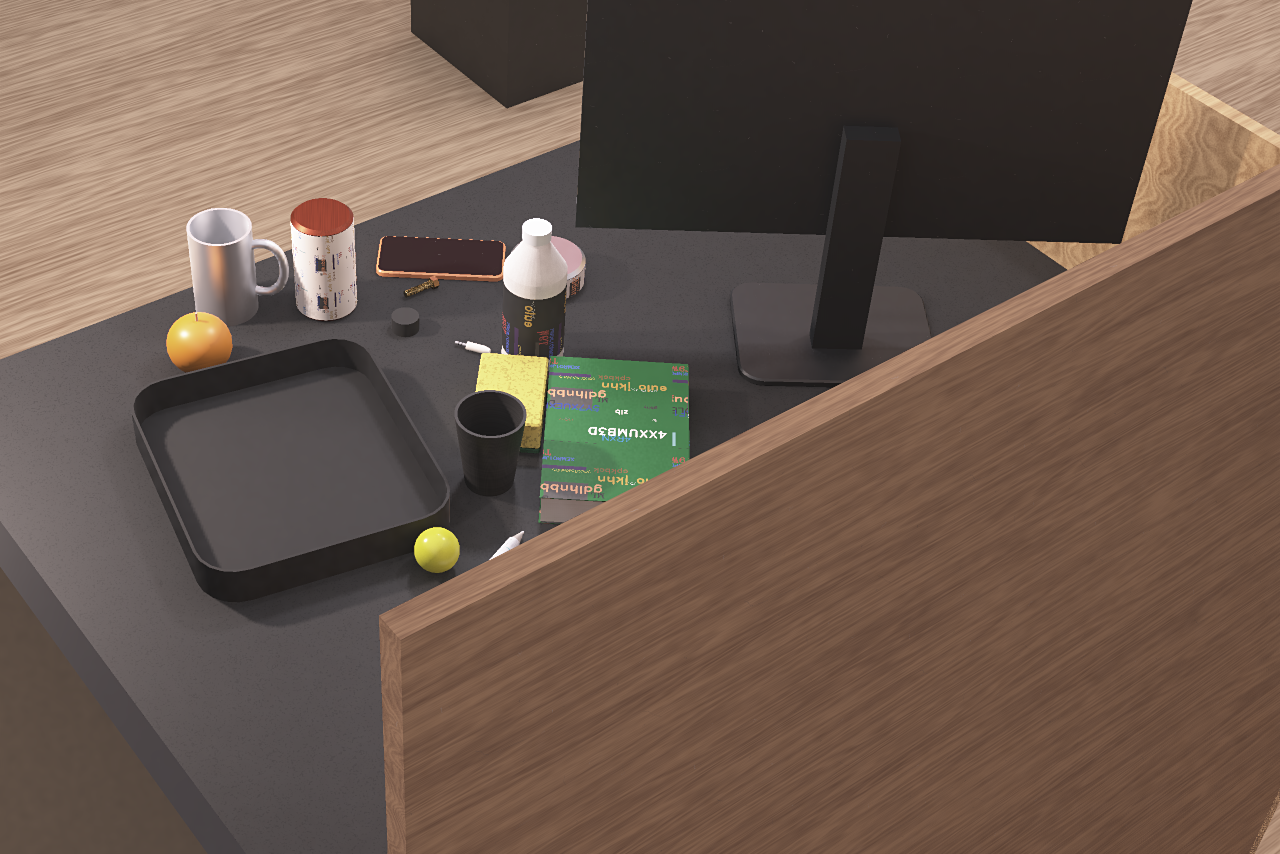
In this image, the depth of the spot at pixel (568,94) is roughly 4.0 m.
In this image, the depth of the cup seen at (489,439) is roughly 1.8 m.
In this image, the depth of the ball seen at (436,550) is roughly 1.8 m.
